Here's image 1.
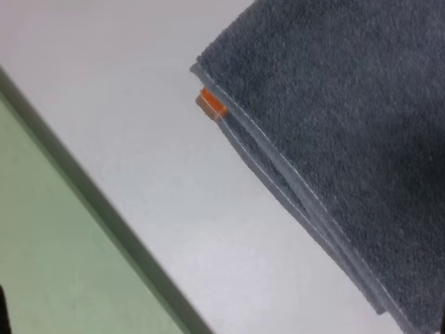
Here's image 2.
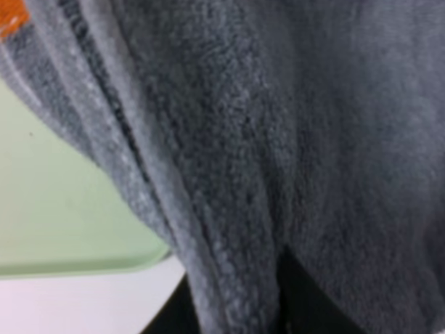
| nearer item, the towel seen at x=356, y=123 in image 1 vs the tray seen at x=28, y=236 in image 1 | towel |
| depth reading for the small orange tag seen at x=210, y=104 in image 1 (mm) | 295 |
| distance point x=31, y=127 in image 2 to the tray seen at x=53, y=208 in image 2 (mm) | 51 |
